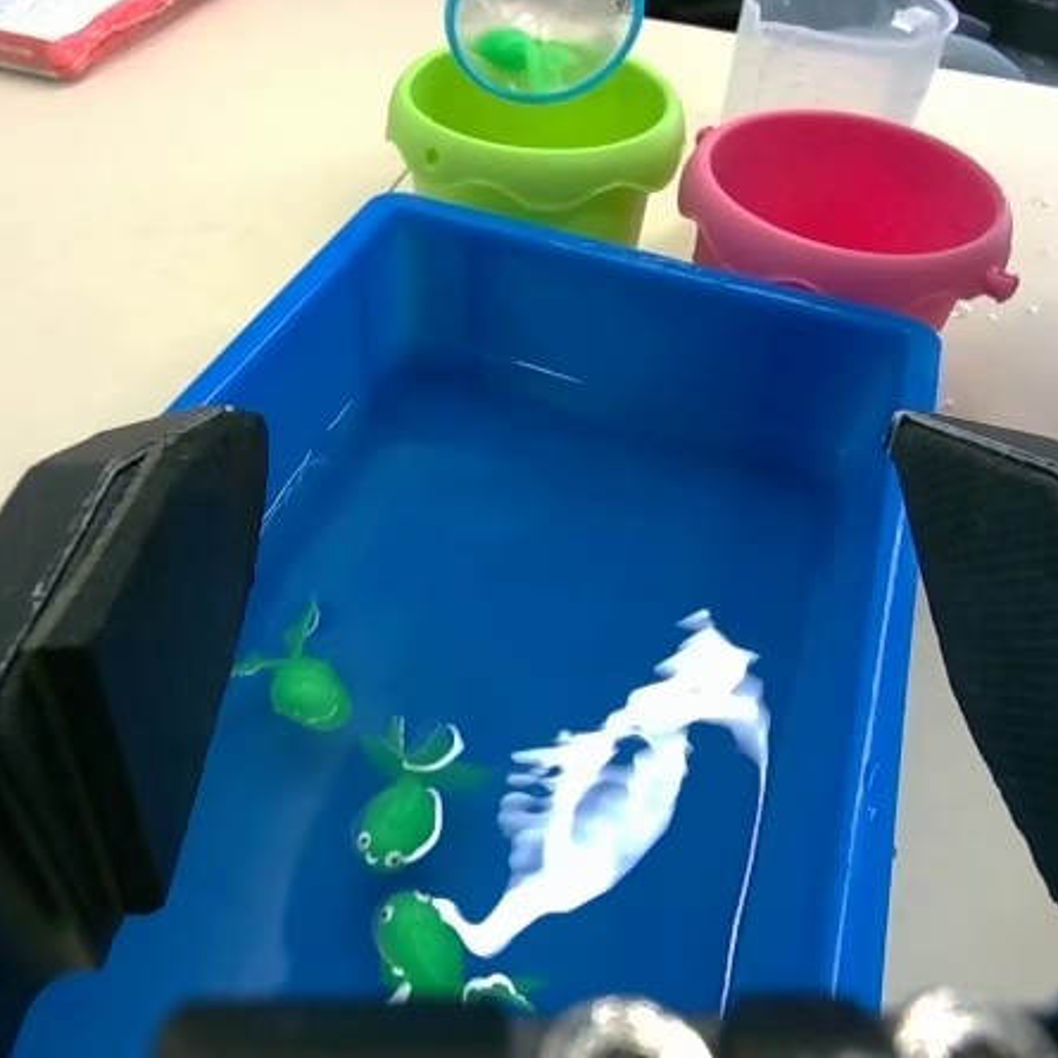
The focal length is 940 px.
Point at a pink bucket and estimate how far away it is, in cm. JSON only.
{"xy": [880, 191], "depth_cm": 36.1}
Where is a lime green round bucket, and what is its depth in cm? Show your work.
Pixel: (574, 165)
Opposite edges: (394, 98), (679, 163)
Size in pixels = sqrt((679 - 394)^2 + (163 - 98)^2) = 292 px
Physical size: about 10.3 cm
Distance from the camera = focal length * physical size / size in pixels = 940 * 10.3 / 292 = 33.2 cm
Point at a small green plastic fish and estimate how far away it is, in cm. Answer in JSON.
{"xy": [310, 695], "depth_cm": 23.3}
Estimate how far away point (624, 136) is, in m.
0.368
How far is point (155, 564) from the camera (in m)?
0.066
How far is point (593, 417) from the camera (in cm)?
32.9
